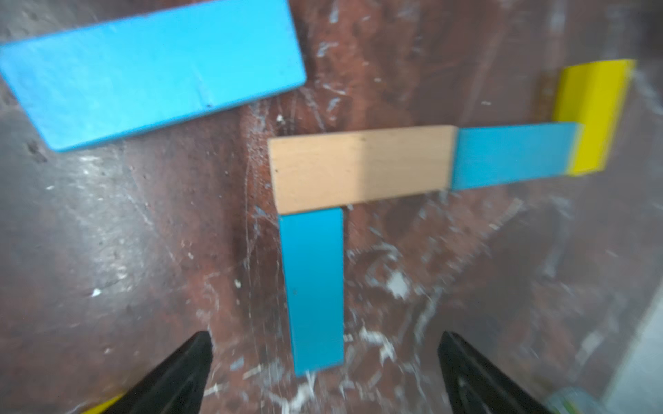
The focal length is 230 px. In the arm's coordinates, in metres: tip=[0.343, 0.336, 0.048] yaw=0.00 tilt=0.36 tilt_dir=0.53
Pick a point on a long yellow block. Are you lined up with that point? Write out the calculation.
Long yellow block: pixel (592, 89)
Spot straight below the gripper: (312, 300)
Error right in the picture ≈ 0.162 m
Error up in the picture ≈ 0.098 m
Picture right, in the arm's axes = (cos(yaw), sin(yaw)) = (cos(0.00), sin(0.00)) = (1.000, 0.000)
Picture up, in the arm's axes = (-sin(yaw), cos(yaw)) = (0.000, 1.000)
Move = error right × picture right + error up × picture up = 0.162 × (1.000, 0.000) + 0.098 × (0.000, 1.000) = (0.162, 0.098) m
Goal = tip + move = (0.343, 0.336) + (0.162, 0.098) = (0.505, 0.434) m
Distance to move = √(0.162² + 0.098²) = 0.189 m
Lined up (within 0.02 m)? 0.189 ≥ 0.02, so no
